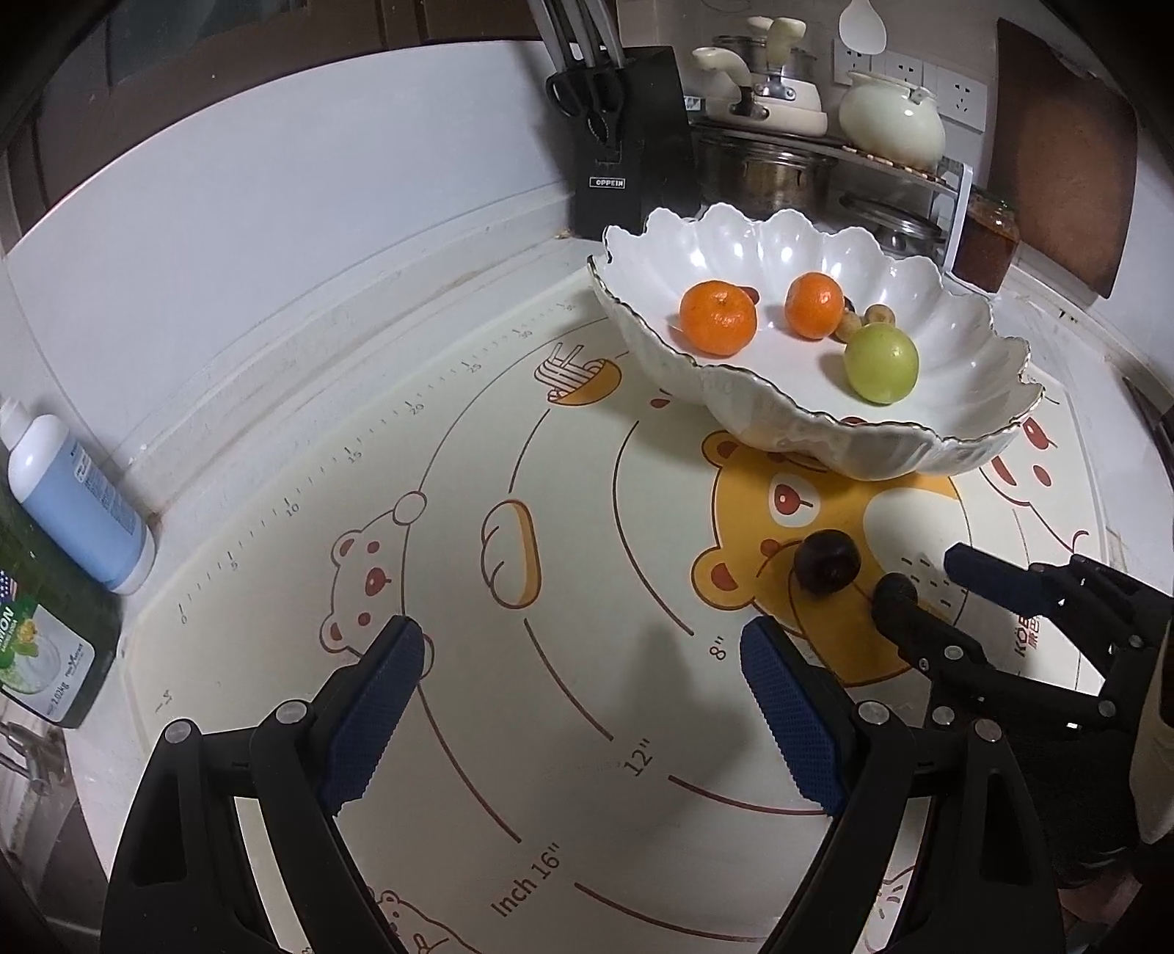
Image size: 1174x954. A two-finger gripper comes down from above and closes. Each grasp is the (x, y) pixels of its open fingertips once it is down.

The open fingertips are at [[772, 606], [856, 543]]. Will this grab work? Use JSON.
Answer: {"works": true}

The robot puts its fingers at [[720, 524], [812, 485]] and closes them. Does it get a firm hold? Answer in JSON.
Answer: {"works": false, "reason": "misses"}

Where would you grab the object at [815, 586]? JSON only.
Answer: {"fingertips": [[774, 540], [864, 606]]}

